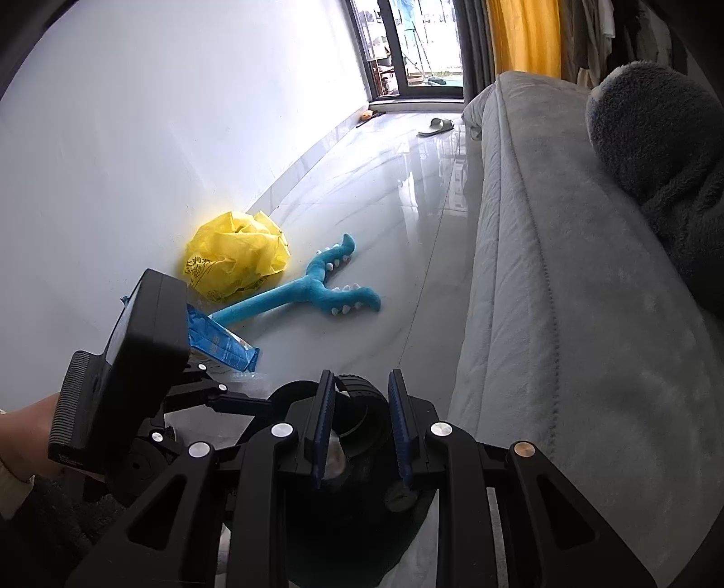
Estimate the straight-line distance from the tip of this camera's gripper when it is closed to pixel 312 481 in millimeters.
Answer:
67

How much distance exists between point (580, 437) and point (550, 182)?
23.0 cm

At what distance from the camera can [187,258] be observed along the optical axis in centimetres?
75.6

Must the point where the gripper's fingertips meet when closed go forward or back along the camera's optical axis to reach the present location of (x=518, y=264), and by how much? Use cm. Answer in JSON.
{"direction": "forward", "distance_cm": 5.8}

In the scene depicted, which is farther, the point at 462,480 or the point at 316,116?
the point at 316,116

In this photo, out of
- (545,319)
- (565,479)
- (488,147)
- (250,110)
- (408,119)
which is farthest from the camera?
(408,119)

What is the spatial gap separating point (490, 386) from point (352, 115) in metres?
1.865

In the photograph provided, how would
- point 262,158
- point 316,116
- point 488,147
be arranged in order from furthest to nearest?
1. point 316,116
2. point 262,158
3. point 488,147

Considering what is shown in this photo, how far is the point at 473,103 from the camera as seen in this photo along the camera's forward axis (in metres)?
0.806

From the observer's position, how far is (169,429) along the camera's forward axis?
58.2 centimetres

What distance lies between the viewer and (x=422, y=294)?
691 mm

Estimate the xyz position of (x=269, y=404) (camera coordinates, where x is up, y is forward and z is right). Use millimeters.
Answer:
(-85, 220, -79)

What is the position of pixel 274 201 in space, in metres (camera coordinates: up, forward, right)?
(0.446, 1.099, -0.371)

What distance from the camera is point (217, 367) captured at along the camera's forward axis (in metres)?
0.575

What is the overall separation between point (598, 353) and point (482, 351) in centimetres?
10.6

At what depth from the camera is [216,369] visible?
23.08 inches

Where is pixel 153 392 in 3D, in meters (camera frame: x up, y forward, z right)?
(-0.035, 0.085, -0.084)

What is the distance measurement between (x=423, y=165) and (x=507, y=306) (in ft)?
3.526

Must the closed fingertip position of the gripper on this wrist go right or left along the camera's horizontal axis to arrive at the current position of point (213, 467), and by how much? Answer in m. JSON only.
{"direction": "left", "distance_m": 0.043}

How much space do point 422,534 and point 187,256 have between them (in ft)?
2.991

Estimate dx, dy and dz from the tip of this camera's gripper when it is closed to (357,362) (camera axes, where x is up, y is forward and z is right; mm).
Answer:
(-92, 494, -10)

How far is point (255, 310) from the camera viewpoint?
72.7 centimetres

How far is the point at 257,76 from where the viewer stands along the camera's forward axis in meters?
0.790

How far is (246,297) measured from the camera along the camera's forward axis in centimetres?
80.2

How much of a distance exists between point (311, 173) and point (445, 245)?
0.826 m

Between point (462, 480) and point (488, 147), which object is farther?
point (488, 147)
